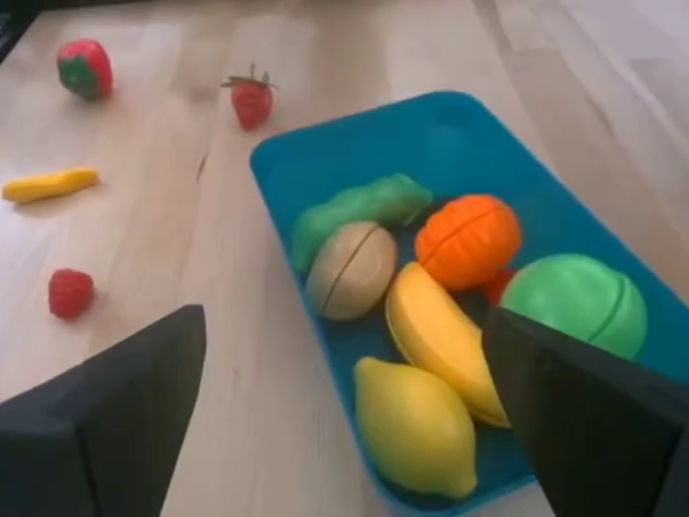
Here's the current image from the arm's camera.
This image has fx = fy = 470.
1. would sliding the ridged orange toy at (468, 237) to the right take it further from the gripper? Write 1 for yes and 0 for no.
1
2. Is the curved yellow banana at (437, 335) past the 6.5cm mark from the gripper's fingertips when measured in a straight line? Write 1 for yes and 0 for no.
1
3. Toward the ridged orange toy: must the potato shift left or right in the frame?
right
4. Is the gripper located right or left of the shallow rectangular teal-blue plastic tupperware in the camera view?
left
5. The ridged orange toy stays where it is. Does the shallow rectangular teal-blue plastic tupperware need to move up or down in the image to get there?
down
